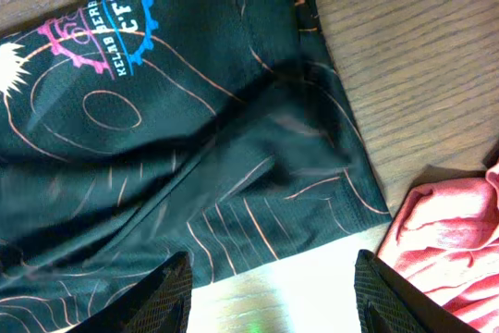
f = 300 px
> By how much, and which way, is the coral-red garment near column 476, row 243 off to the side of the gripper?
12.1 cm right.
> How far past the fingertips, in the pointing direction, is the coral-red garment?
7.0 cm.
